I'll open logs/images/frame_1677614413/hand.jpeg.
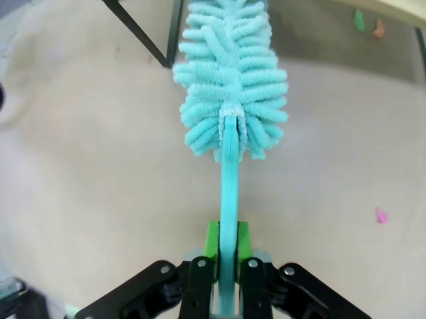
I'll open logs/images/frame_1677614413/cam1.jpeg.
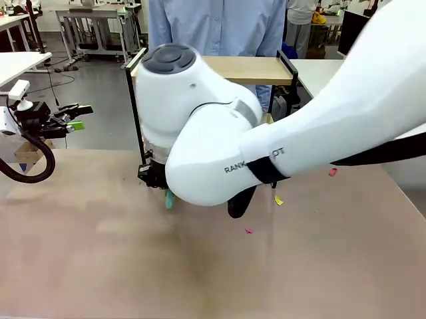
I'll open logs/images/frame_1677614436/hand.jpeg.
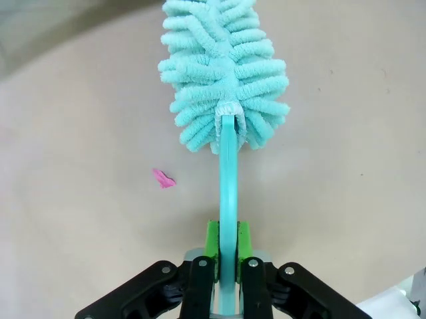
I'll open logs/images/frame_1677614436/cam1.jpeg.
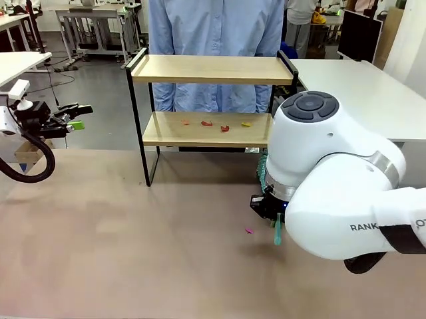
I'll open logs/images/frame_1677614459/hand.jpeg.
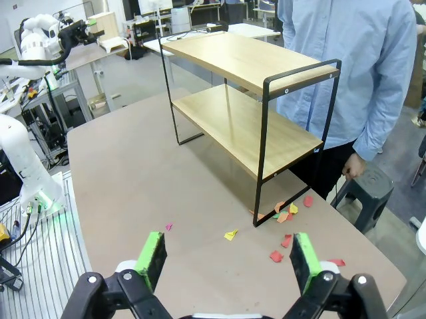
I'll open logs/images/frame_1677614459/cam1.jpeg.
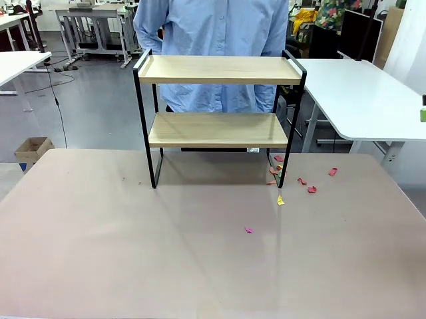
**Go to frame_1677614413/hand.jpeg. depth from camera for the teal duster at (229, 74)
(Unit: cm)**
12.2

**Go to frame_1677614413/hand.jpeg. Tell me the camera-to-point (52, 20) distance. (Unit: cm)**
33.0

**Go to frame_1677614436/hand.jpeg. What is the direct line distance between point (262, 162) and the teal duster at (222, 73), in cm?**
12.1

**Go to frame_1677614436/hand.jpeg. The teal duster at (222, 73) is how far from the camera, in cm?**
12.6

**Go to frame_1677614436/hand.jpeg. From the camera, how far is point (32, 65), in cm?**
23.2

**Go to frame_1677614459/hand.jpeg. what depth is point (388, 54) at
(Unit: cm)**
43.3

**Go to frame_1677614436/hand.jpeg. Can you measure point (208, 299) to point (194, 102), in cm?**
10.1

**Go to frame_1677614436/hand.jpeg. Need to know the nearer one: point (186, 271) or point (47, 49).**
point (186, 271)

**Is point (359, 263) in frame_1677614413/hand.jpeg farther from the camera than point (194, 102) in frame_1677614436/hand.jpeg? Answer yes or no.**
Yes.

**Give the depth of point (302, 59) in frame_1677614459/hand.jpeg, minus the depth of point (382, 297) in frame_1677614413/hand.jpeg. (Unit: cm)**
18.2

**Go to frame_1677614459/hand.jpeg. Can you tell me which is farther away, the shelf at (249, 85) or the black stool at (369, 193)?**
black stool

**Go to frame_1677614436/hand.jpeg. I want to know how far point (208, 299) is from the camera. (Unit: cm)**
8.4

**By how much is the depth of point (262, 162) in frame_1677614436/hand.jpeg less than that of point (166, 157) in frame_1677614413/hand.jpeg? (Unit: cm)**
7.0

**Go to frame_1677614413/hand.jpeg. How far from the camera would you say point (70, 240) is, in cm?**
32.4

